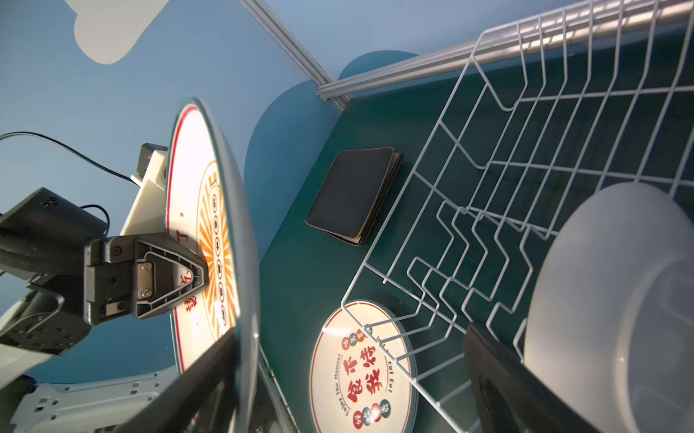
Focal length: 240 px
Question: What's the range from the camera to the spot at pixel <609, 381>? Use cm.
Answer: 14.0 cm or so.

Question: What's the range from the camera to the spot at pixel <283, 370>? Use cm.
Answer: 50.5 cm or so.

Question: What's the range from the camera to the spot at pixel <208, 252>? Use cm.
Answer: 17.7 cm or so.

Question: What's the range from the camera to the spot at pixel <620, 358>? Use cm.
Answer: 13.9 cm or so.

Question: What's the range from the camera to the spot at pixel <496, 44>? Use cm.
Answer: 39.0 cm or so.

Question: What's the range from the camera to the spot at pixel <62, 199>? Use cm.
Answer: 22.3 cm or so.

